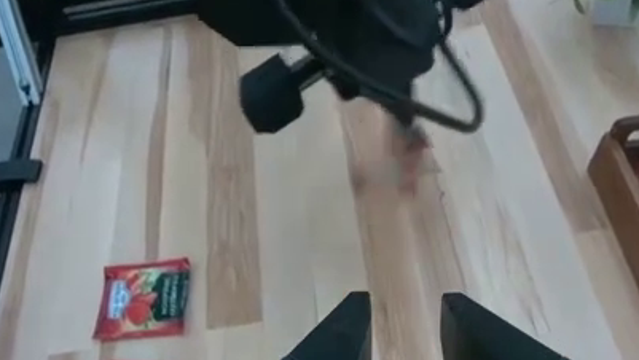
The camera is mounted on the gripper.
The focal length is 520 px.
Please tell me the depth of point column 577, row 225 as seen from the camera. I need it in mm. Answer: 419 mm
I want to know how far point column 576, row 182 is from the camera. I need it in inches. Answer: 17.4 in
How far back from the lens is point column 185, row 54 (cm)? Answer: 60.9 cm
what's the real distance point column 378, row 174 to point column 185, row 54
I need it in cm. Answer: 27.8 cm
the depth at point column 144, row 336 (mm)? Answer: 415 mm
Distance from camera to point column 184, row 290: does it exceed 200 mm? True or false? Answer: True
